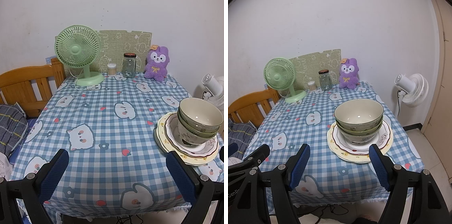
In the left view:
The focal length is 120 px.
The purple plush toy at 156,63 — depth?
about 24.9 inches

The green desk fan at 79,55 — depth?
about 19.7 inches

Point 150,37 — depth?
about 24.8 inches

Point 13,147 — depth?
about 25.0 inches

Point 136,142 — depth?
about 13.5 inches

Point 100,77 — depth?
about 26.6 inches

